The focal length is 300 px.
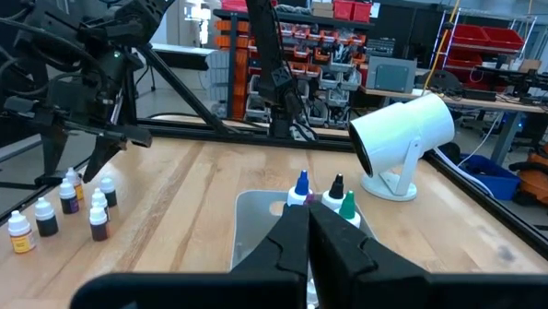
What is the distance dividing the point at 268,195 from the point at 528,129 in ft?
13.95

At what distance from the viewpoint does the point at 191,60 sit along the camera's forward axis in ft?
11.61

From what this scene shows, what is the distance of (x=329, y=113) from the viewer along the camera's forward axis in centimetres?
228.7

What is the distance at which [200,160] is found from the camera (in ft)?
1.96

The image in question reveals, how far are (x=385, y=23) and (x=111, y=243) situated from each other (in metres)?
3.99

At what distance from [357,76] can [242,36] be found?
939 millimetres

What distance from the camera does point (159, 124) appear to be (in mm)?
734

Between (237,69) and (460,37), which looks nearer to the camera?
(237,69)

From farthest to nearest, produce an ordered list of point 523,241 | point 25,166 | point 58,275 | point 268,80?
1. point 25,166
2. point 268,80
3. point 523,241
4. point 58,275

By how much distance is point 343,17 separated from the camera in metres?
2.08

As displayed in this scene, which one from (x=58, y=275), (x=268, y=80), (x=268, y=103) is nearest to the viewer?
(x=58, y=275)

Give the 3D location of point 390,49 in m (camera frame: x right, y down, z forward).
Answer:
(1.408, -1.263, 3.587)

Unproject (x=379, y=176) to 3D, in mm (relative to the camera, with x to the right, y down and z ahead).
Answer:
(204, 43, 573)

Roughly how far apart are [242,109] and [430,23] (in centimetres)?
275.8

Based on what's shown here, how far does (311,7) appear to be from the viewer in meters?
2.10

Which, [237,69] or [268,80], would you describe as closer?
[268,80]

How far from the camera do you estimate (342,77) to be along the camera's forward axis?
2.14 meters

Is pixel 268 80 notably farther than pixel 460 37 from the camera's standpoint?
No

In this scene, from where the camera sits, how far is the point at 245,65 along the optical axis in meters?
2.40

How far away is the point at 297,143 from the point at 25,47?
51.3 centimetres

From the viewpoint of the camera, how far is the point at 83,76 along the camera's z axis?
1.340 feet

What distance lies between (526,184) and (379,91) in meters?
1.45

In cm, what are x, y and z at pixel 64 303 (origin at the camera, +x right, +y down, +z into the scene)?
(-19.8, 14.0, 27.9)
